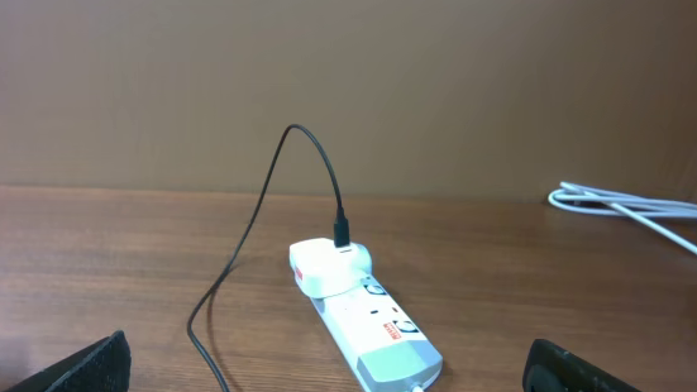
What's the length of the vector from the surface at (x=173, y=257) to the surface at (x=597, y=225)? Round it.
approx. 56 cm
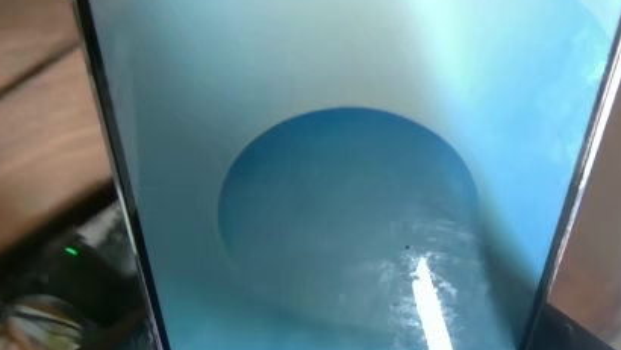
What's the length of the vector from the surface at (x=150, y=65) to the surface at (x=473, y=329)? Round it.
approx. 7 cm
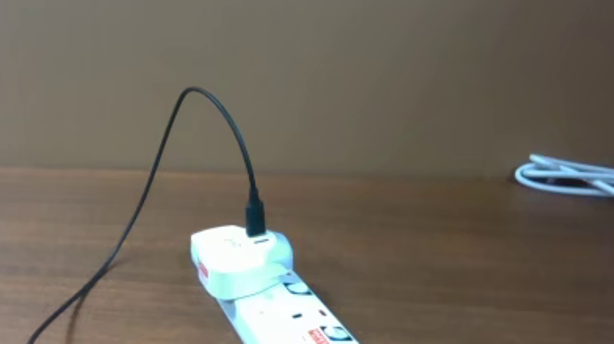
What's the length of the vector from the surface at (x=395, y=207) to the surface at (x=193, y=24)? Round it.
approx. 31 cm
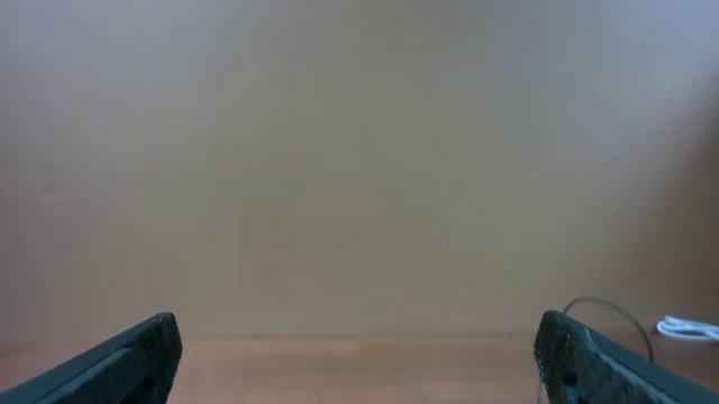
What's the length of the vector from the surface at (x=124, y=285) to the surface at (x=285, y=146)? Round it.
approx. 36 cm
